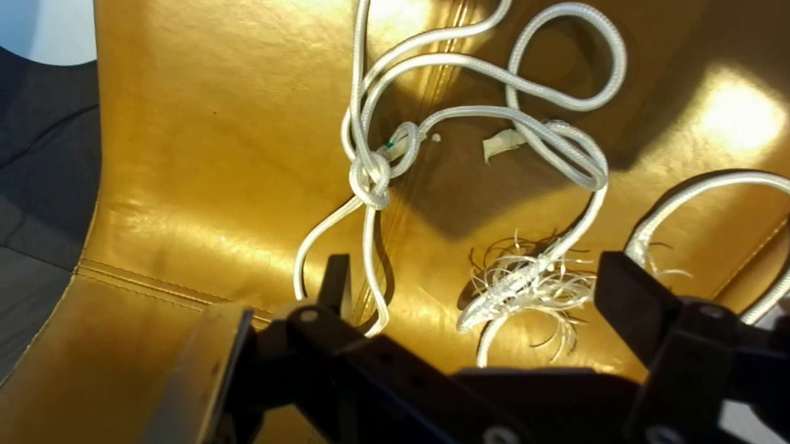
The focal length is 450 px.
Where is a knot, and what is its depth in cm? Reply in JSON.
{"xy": [368, 182], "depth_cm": 28.4}
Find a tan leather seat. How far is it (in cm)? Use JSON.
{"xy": [226, 71], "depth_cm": 28.3}
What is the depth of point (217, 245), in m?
0.332
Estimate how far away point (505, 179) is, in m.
0.283
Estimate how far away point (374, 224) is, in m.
0.310
